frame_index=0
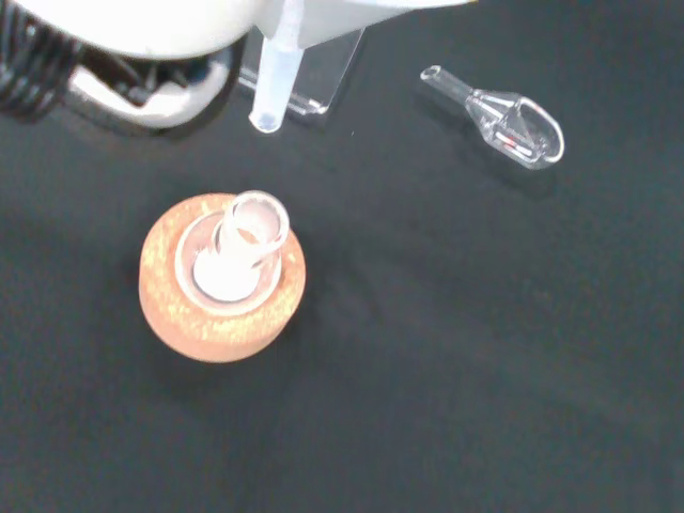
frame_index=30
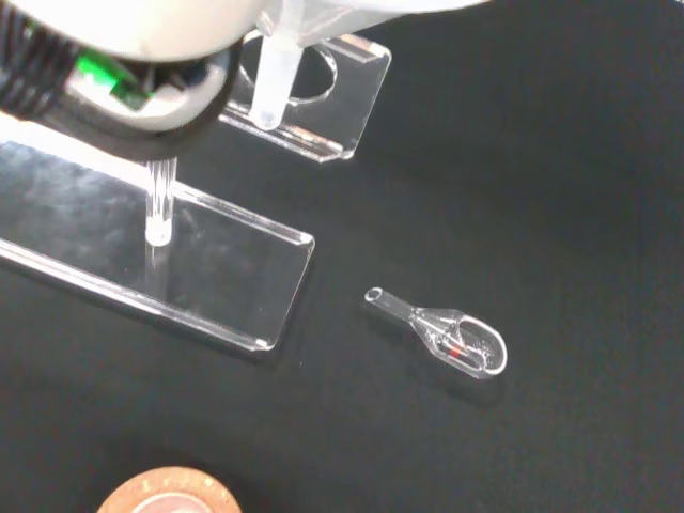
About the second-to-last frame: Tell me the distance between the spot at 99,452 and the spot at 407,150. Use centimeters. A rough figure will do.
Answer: 25
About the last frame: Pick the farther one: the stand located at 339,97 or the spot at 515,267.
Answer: spot at 515,267
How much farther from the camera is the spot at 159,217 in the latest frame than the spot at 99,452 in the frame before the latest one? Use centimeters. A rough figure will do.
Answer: 12
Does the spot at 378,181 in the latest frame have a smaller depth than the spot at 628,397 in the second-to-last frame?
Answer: Nope
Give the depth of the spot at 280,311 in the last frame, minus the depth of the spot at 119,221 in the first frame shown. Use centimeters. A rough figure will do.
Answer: 10
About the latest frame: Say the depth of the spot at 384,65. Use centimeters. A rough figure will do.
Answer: 32
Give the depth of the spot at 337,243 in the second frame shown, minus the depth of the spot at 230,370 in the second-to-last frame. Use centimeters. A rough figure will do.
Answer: 16
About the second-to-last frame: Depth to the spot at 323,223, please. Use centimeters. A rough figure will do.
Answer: 37
